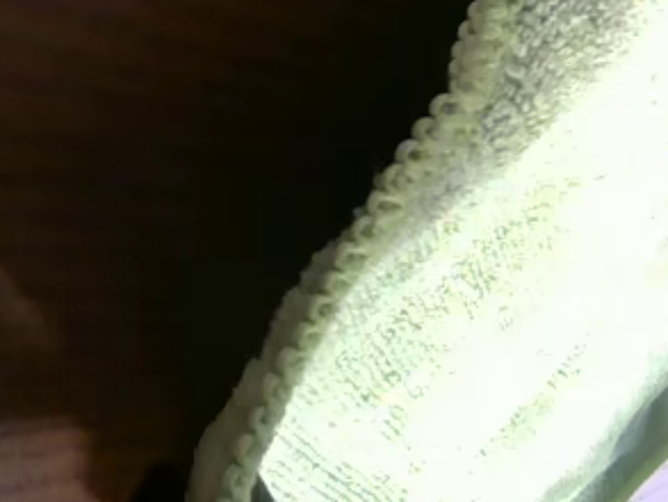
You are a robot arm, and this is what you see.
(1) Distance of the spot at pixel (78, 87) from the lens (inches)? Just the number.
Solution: 2.7
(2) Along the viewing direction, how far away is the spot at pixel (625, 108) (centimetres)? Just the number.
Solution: 11.8
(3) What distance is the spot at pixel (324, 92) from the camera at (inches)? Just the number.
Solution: 3.7
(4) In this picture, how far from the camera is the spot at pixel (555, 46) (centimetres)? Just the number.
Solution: 8.9
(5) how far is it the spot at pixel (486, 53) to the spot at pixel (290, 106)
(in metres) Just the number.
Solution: 0.023
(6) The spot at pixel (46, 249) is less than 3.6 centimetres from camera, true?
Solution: No.
